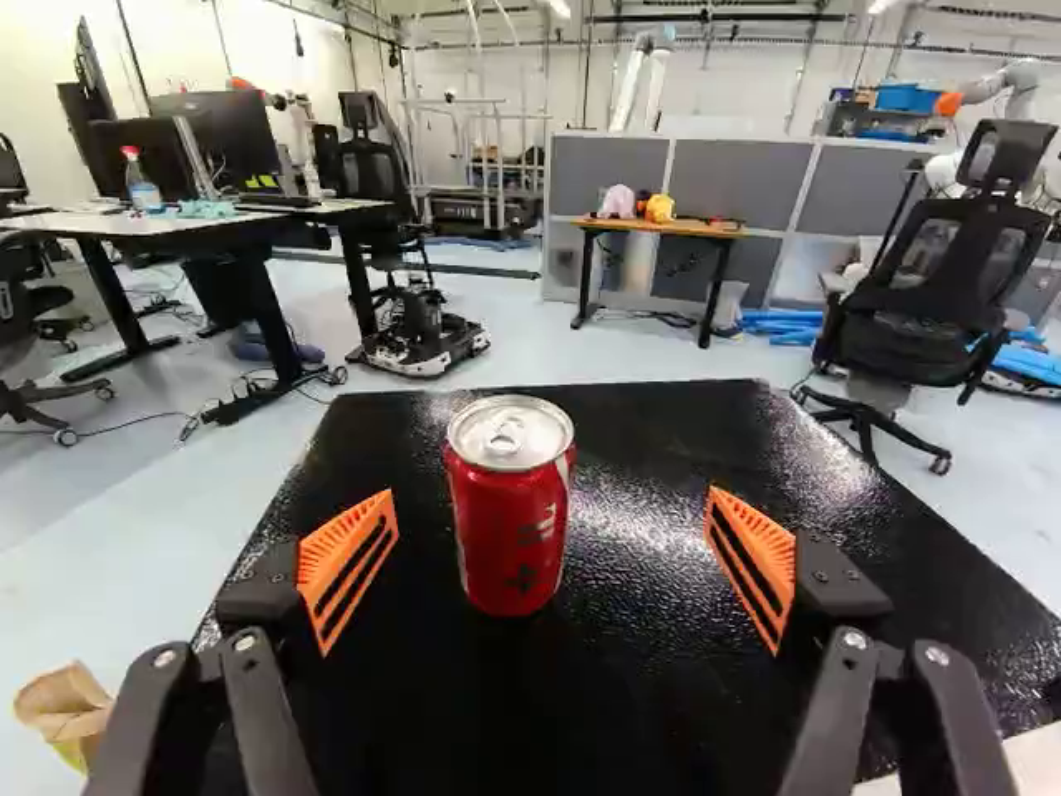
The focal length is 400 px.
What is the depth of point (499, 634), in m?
0.203
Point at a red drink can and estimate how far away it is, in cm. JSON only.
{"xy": [509, 528], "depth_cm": 17.5}
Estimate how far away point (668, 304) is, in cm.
298.3
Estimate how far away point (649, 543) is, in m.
0.255
